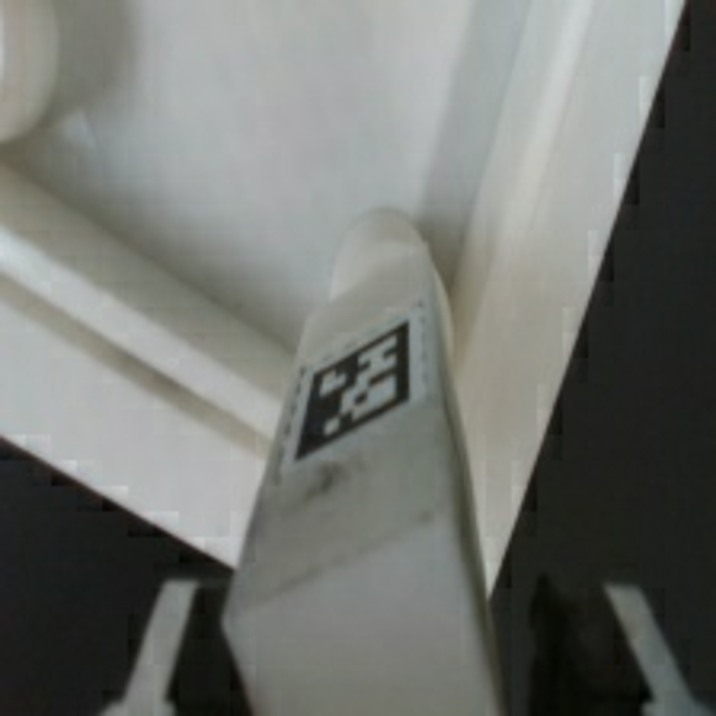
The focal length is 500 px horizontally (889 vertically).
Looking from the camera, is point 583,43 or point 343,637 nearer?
point 343,637

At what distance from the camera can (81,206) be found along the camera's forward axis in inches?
5.71

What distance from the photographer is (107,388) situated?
0.447ft

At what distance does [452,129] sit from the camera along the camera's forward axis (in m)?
0.148

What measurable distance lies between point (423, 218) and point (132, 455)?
92mm

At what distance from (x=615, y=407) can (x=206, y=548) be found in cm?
13.5

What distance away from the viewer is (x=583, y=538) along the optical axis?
181mm

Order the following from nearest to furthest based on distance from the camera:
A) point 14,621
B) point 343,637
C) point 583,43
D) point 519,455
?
point 343,637 < point 583,43 < point 519,455 < point 14,621

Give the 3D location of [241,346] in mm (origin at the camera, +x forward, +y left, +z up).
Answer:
(147, 36, 1)

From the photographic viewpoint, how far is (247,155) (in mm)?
146

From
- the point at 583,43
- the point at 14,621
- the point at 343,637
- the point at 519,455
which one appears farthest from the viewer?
the point at 14,621

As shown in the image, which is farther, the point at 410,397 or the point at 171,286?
the point at 171,286

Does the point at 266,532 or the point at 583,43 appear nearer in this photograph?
the point at 266,532

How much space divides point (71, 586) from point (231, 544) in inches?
2.60

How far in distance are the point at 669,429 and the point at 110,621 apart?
0.648 ft

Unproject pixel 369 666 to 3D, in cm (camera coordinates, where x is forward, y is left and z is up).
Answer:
(6.4, -0.1, -2.2)

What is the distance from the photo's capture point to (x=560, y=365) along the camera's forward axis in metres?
0.138

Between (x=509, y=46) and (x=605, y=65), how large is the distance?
0.095 ft

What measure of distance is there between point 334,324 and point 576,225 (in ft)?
0.216

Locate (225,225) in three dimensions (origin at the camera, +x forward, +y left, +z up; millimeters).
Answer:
(149, 41, 21)

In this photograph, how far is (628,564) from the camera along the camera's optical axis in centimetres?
18.5

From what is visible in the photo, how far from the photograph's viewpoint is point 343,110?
0.145 meters

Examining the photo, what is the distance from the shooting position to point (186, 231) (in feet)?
0.487
